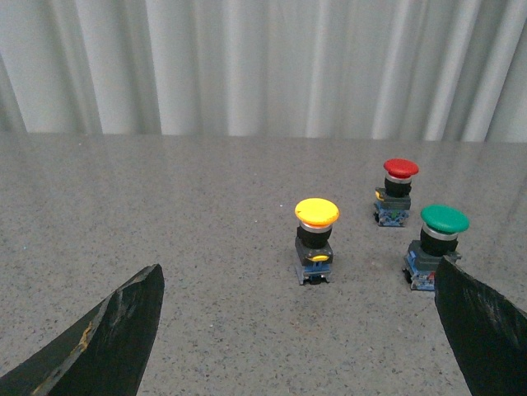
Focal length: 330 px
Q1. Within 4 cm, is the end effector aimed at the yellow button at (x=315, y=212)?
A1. no

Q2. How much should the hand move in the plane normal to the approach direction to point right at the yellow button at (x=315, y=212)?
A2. In the gripper's frame, pointing the fingers straight at the yellow button at (x=315, y=212) calls for a shift of 3.7 cm to the right and 8.1 cm down.

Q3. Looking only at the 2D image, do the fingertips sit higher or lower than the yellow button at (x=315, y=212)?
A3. The fingertips are lower in the 2D image.

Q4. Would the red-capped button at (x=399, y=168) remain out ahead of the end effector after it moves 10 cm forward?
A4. yes

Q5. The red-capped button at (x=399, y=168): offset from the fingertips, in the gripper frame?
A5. It's 14.6 cm to the right, 8.2 cm down and 26.2 cm forward in the gripper's frame.

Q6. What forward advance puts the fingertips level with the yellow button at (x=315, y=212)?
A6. That'd be 16.7 cm.

